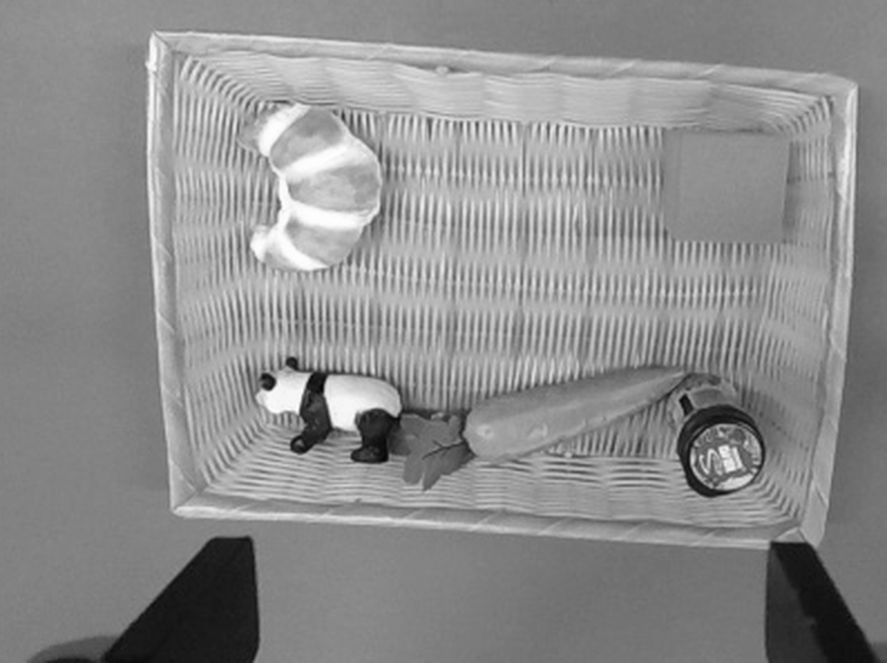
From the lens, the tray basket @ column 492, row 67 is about 0.480 meters away.
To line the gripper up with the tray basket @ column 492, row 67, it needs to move 0.031 meters to the left.
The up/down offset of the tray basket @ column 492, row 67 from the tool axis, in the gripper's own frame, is 0.144 meters up.
